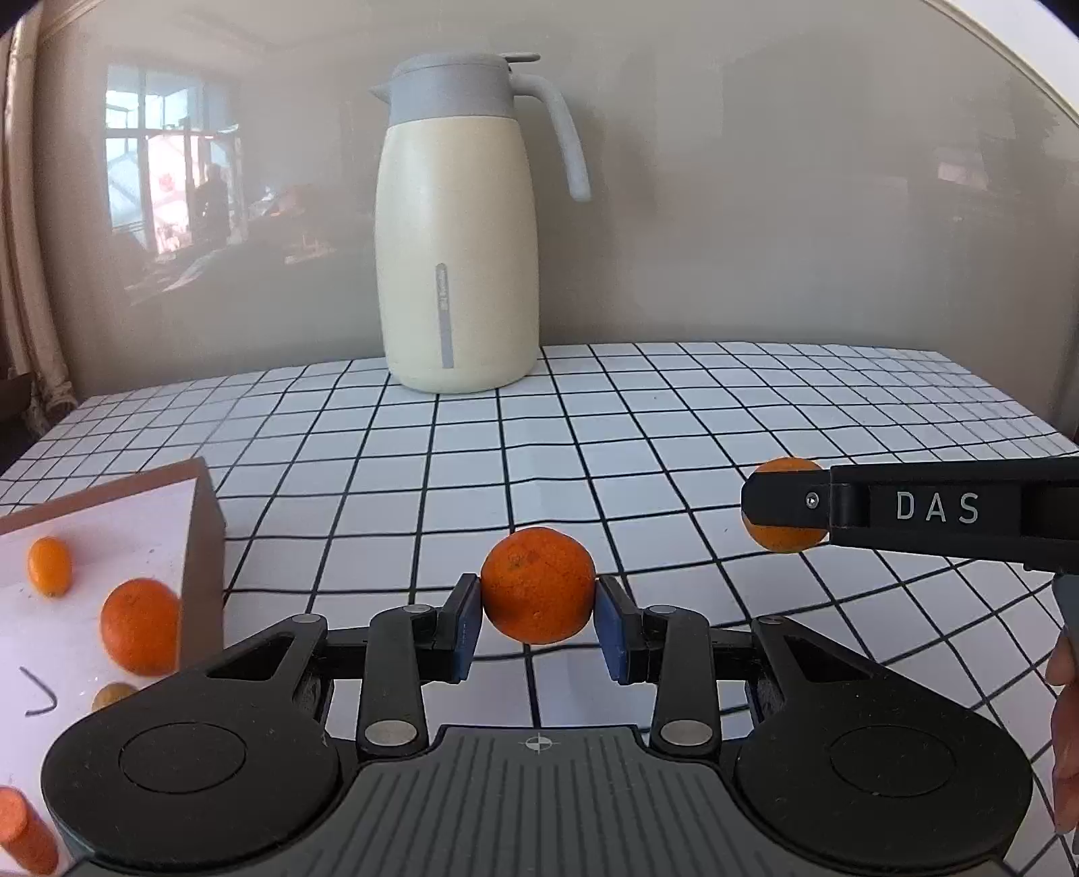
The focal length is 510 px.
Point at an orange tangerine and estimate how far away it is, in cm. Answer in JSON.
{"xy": [538, 584], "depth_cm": 13.7}
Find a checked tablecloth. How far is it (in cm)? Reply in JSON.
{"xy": [675, 419], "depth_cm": 35.0}
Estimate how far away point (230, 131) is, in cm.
35.5
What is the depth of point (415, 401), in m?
0.378
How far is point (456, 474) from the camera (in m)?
0.290
